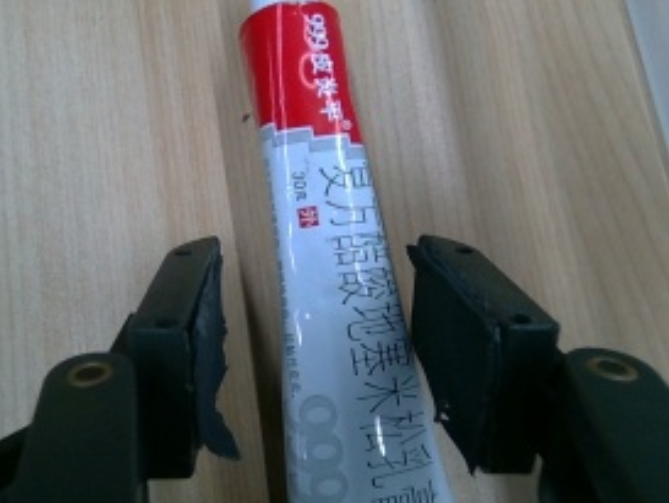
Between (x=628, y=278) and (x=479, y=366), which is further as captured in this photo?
(x=628, y=278)

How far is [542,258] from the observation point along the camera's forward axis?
12.1 cm

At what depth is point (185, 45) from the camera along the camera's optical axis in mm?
119

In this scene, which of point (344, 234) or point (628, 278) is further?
point (628, 278)

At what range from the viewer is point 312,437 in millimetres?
96

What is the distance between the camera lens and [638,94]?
0.133m

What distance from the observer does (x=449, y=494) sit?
0.100 meters

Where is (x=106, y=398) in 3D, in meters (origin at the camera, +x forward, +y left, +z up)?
(0.059, 0.026, -0.017)

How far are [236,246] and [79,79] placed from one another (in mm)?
53

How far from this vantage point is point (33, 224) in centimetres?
10.6

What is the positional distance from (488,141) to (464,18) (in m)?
0.032

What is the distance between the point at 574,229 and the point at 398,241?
0.040m

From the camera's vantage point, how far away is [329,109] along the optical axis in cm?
10.2

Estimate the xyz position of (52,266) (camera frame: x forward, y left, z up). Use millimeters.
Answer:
(105, 59, -3)

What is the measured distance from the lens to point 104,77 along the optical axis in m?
0.115

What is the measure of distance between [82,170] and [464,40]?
0.306 ft

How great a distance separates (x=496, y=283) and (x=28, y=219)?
9.3 centimetres

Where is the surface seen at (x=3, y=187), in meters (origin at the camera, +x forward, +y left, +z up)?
(0.107, 0.071, 0.014)

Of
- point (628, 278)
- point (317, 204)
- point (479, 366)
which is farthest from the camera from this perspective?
point (628, 278)

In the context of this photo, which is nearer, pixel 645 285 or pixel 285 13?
pixel 285 13

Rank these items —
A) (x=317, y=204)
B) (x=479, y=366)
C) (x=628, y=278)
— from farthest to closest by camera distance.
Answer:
(x=628, y=278)
(x=317, y=204)
(x=479, y=366)

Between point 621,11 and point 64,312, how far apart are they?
14.8cm

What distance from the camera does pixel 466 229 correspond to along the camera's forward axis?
120 millimetres
